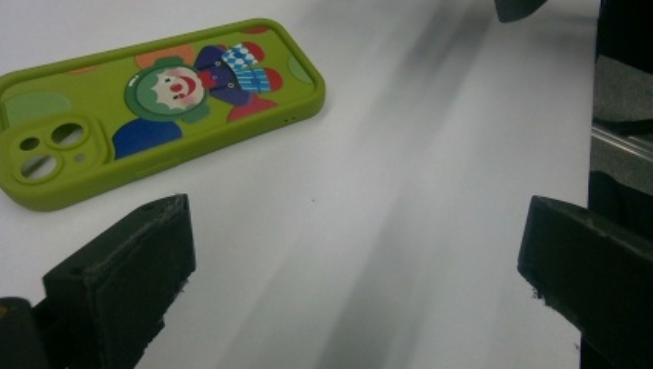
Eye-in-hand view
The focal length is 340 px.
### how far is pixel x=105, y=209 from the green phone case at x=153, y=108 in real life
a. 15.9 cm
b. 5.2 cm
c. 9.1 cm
b

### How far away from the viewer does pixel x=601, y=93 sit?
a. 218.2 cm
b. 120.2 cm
b

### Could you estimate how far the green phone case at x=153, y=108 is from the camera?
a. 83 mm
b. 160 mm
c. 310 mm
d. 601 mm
b

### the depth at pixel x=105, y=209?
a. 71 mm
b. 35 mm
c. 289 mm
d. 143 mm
d

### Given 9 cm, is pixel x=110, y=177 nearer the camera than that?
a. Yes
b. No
b

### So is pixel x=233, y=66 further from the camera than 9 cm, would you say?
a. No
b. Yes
b

